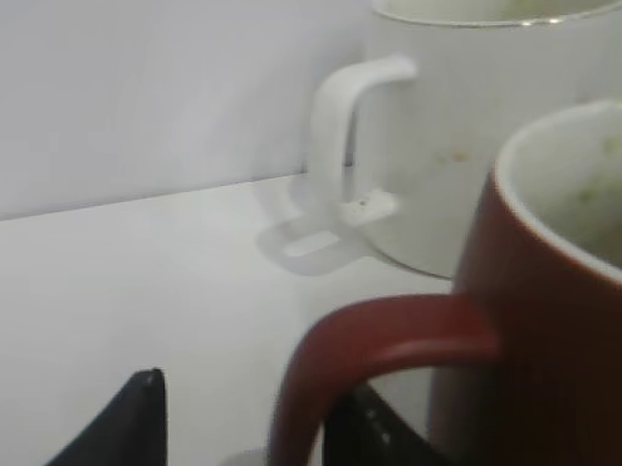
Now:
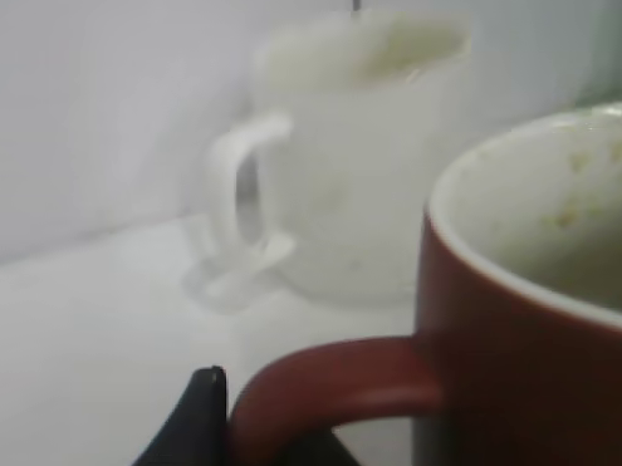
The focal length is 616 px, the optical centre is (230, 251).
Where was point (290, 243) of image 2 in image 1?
[392, 204]
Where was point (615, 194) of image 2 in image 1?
out of view
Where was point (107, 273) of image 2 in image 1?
[177, 225]
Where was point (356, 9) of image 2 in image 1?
out of view
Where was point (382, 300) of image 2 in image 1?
hidden
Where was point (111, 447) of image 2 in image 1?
[181, 396]
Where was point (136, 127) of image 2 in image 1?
[224, 75]
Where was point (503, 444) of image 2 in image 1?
on the gripper
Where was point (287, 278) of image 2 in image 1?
[376, 246]
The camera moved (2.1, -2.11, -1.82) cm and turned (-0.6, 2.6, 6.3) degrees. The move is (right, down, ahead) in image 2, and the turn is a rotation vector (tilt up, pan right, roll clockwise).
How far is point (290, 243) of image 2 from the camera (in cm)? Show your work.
Match in image 1: (392, 204)
Lens distortion: small
With the camera's turn undone = (392, 204) rotated by (0.6, -2.6, -6.3) degrees = (356, 182)
Disparity in x = 356 − 290 = 66 px
Pixels from centre = 356 − 230 = 126 px
Depth = (focal length × move right − pixels from centre × move ahead) / disparity = (616 × 2.1 − 126 × (-1.82)) / 66 = (1293.6 − (-229.32)) / 66 = 1522.92 / 66 = 23.1 cm
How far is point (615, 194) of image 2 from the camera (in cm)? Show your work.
Match in image 1: out of view, so can't triangulate
Depth ≈ 11.7 cm
